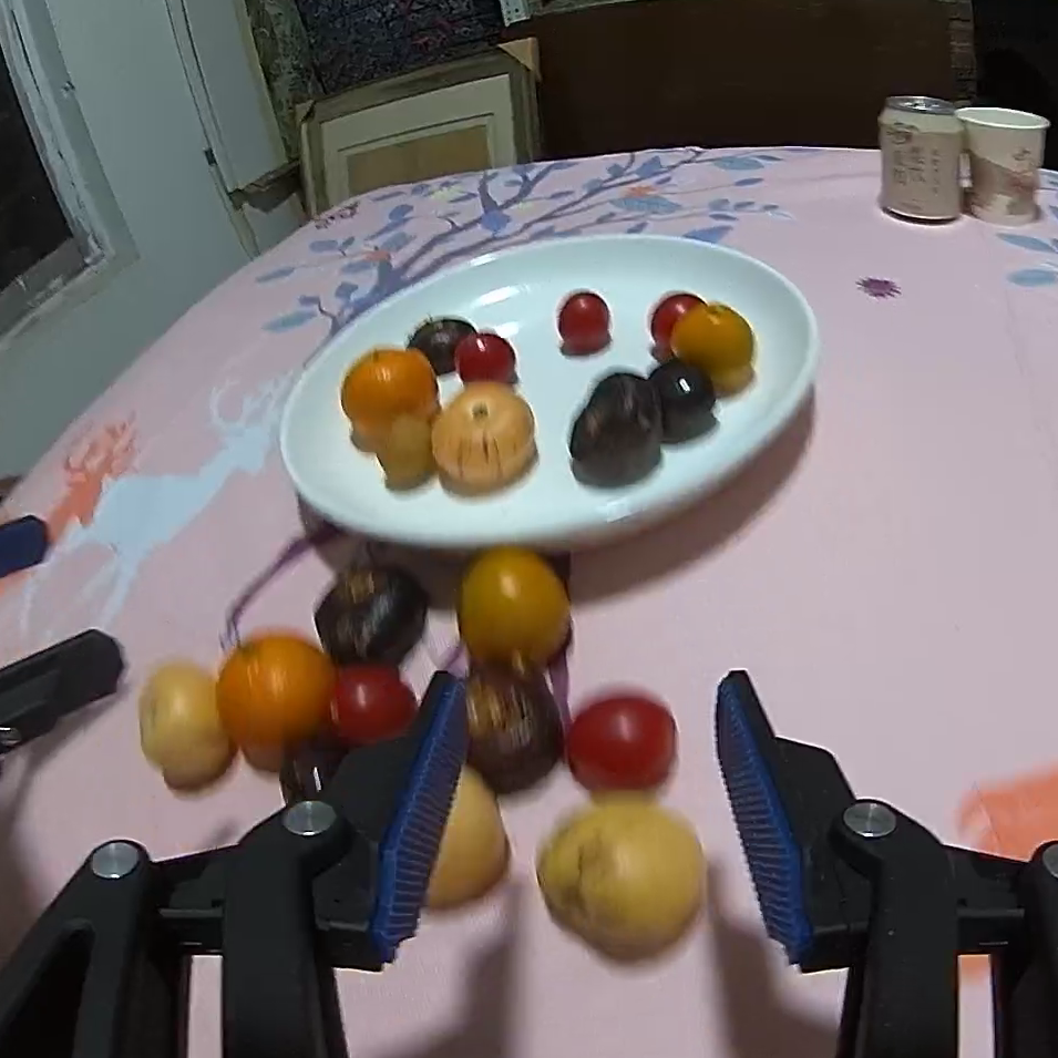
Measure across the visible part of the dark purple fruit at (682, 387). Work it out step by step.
Physical size ~ 3.3 cm
Edges: (675, 358), (694, 437)
Apparent size = sqrt((694 - 675)**2 + (437 - 358)**2) = 81 px
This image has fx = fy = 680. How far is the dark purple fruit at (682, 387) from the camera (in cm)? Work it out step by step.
Distance from the camera = focal length * physical size / apparent size = 680 * 3.3 / 81 = 27.7 cm
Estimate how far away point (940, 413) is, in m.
0.281
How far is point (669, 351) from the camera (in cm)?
32.9
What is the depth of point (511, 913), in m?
0.167
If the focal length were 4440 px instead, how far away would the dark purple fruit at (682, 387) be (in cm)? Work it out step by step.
Distance from the camera = focal length * physical size / apparent size = 4440 * 3.3 / 81 = 180.9 cm
